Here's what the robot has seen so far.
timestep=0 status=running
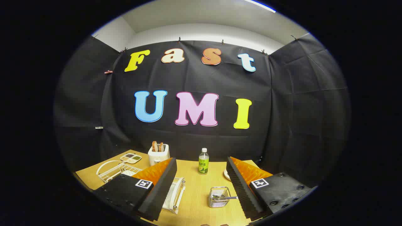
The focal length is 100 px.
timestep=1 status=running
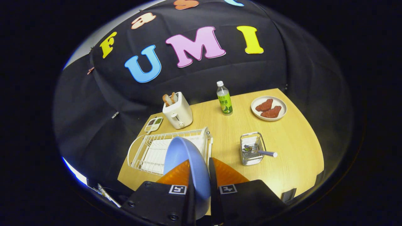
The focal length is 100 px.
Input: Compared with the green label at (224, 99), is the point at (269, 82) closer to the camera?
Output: no
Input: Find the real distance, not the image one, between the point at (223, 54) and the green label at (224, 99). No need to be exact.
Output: My estimate is 38 centimeters.
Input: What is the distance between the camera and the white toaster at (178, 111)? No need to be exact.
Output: Close to 50 centimeters.
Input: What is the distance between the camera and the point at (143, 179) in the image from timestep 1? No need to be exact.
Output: Its depth is about 35 centimeters.
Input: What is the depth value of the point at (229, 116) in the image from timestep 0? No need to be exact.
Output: It's about 83 centimeters away.
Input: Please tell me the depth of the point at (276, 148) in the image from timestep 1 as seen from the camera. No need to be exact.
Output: Depth: 30 centimeters.
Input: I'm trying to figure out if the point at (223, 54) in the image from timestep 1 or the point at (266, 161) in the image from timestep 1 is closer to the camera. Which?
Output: The point at (266, 161) in the image from timestep 1.
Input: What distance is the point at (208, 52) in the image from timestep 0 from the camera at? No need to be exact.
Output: I'd say 82 centimeters.
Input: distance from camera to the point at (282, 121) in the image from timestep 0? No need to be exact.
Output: Roughly 75 centimeters.
